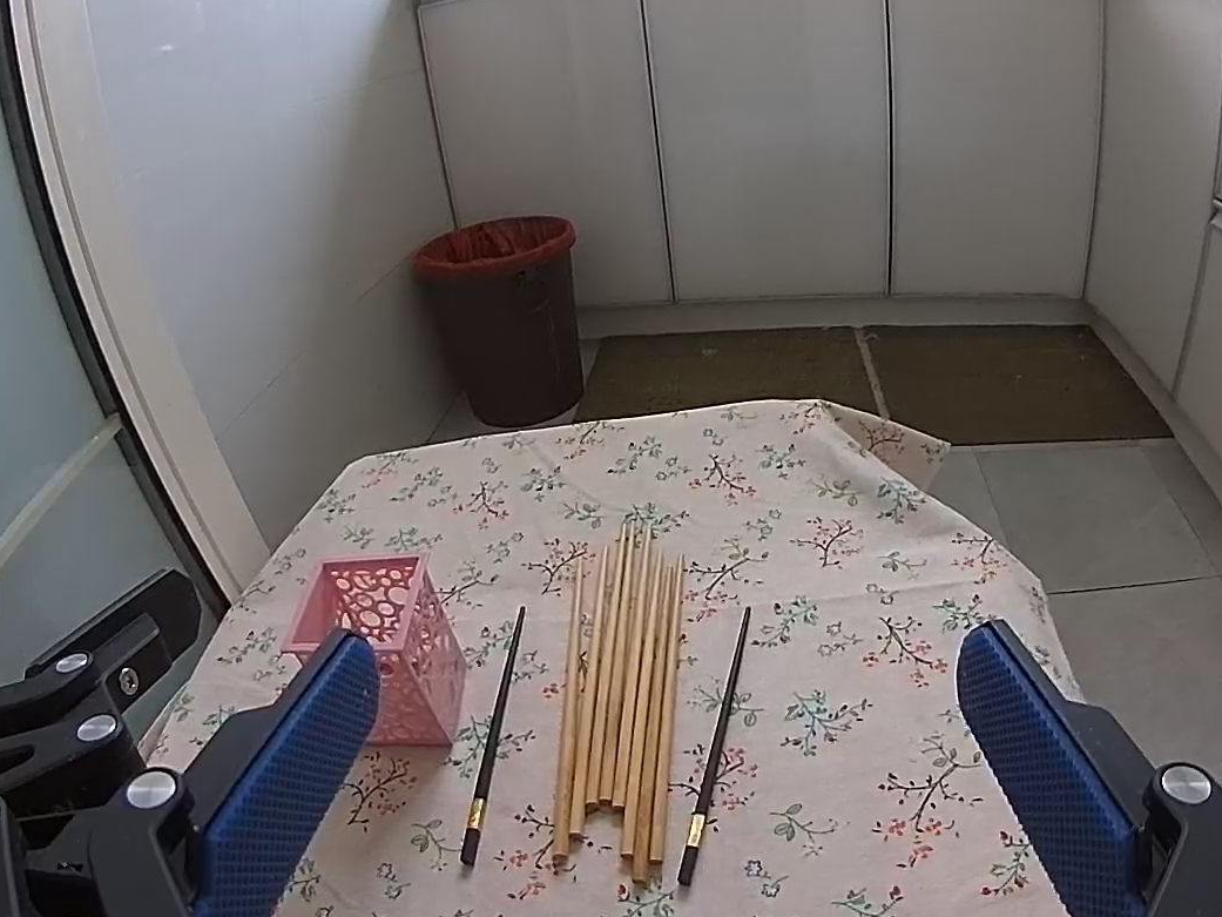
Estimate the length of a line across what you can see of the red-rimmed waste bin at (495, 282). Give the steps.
Actual span ≈ 22.8 cm
Opposite edges: (435, 326), (575, 318)
Span in pixels = √((575 − 435)² + (326 − 318)²) = 140 px
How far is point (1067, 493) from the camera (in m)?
0.912
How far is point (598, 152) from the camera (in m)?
1.193
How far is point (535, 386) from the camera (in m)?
1.177
